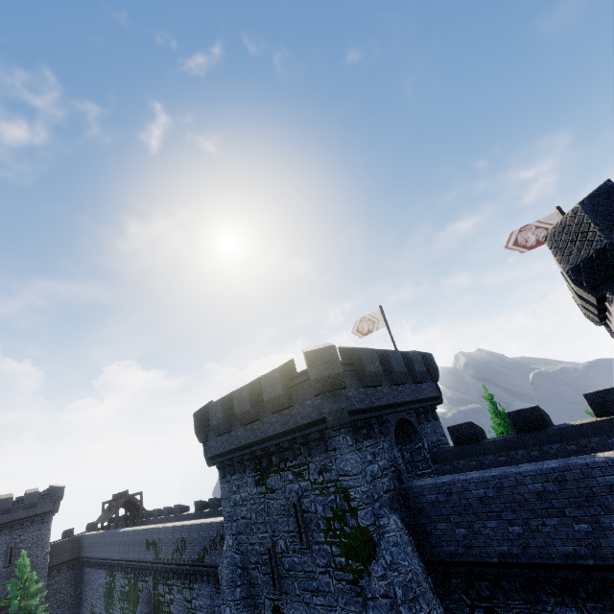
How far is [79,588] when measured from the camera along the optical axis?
41.6 metres

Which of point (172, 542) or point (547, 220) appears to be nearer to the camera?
point (547, 220)

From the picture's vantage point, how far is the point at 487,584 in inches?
434

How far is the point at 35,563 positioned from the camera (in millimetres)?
38250

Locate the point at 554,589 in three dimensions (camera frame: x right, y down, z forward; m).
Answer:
(7.90, 9.04, 9.82)

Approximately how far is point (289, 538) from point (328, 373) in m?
7.69

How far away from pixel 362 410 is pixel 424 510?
4.54m

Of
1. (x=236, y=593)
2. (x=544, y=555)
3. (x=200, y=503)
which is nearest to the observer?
(x=544, y=555)

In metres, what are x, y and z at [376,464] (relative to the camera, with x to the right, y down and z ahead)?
(2.94, 6.67, 12.98)

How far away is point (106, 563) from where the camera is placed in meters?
35.9

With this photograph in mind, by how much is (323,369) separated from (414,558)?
7.36 metres

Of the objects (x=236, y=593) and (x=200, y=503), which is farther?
(x=200, y=503)

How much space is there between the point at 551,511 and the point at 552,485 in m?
0.79

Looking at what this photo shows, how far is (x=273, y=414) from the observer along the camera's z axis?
47.8 feet

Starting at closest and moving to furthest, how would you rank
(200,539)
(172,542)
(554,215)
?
1. (554,215)
2. (200,539)
3. (172,542)

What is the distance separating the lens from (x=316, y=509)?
12.7 metres

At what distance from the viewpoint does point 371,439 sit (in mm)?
13523

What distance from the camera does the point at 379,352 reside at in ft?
54.2

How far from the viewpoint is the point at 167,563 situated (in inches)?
1010

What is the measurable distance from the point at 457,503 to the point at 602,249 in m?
9.91

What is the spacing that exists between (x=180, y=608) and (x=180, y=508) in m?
10.8

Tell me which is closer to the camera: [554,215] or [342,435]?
[342,435]

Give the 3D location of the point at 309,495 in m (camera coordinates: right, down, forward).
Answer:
(0.10, 8.01, 13.05)
